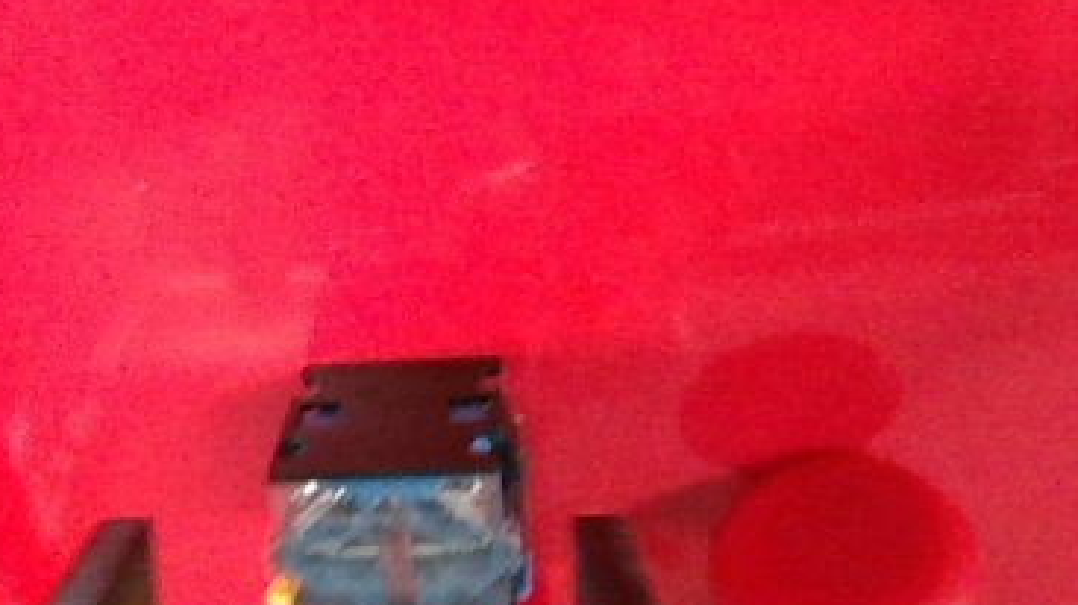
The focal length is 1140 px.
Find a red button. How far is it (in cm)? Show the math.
Pixel: (844, 556)
Opposite edges: (712, 565), (976, 565)
Span in pixels = 976 − 712 = 264 px
Real span ≈ 3.7 cm
Depth = focal length × real span ÷ span in pixels = 1140 × 3.7 ÷ 264 = 16.0 cm
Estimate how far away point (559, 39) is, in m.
0.155
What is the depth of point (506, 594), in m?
0.163
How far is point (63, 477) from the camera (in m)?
0.196
